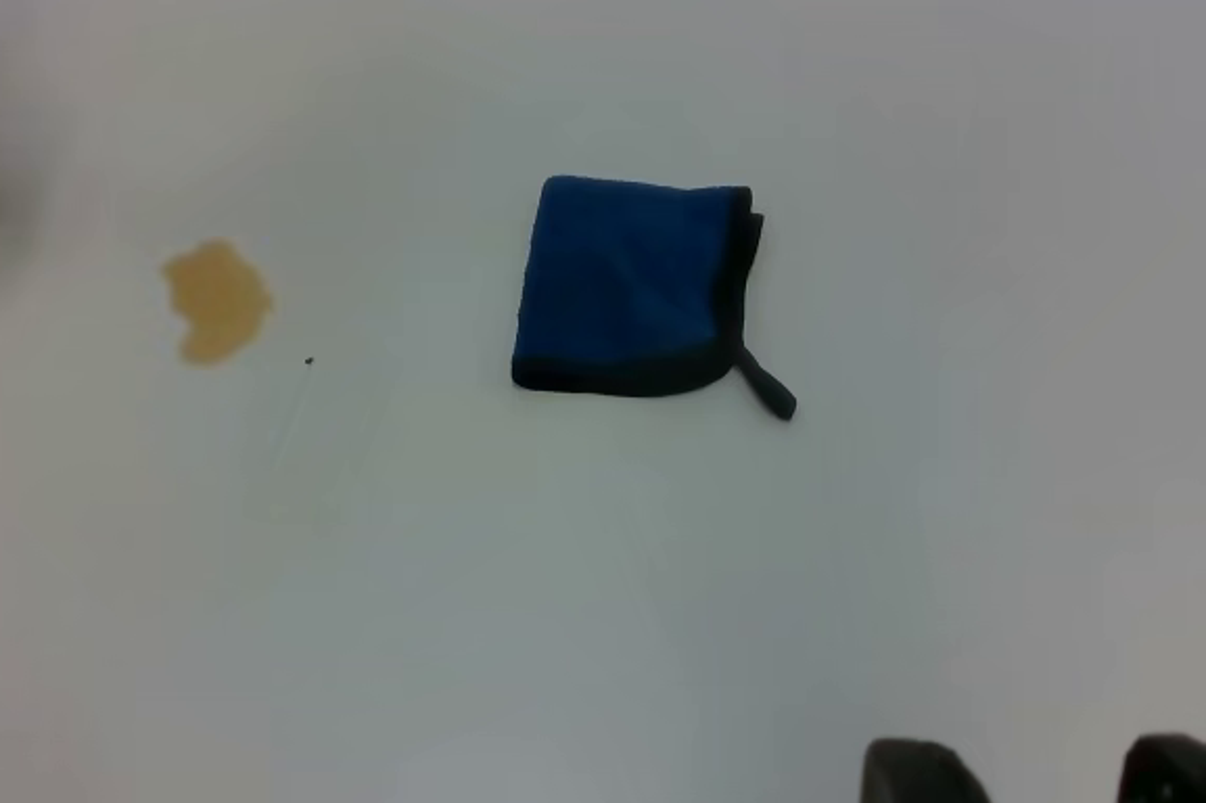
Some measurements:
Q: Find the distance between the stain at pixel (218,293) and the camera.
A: 61.8 cm
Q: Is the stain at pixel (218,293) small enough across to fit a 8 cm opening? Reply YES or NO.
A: YES
